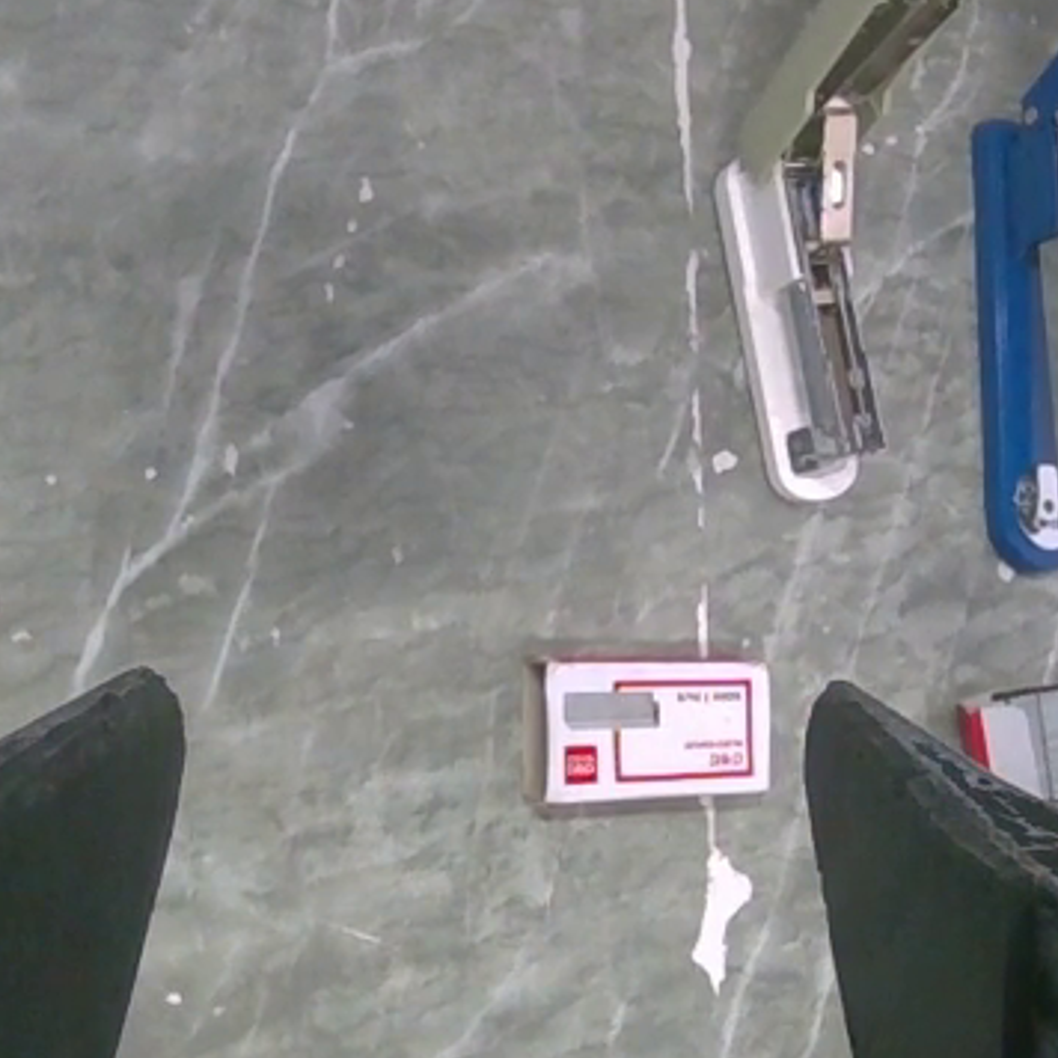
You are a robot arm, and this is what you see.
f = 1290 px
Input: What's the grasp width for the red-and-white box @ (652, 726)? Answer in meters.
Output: Approximately 0.037 meters
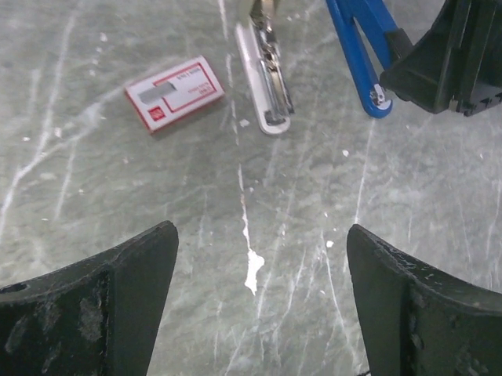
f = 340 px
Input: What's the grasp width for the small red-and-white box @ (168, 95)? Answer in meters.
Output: Approximately 0.037 meters
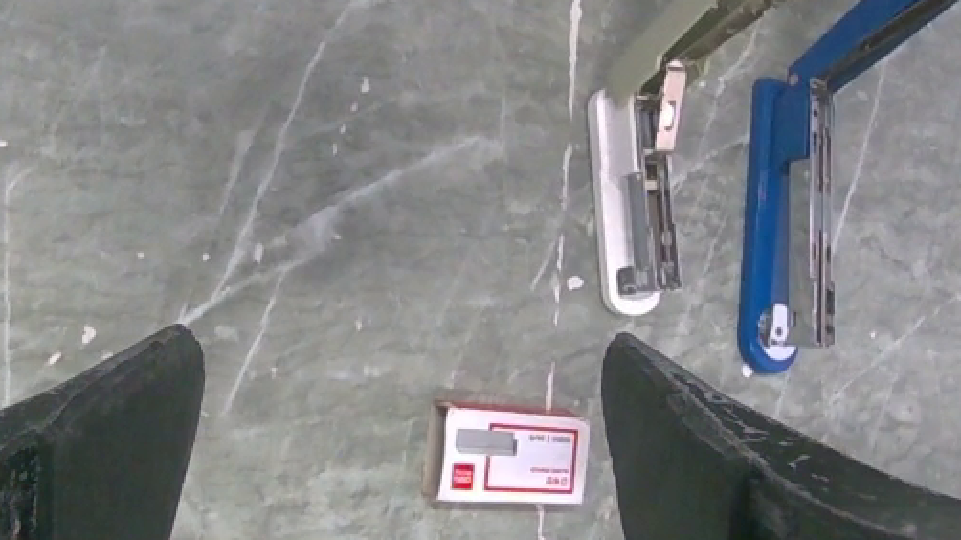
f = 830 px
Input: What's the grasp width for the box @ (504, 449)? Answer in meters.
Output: Approximately 0.038 meters
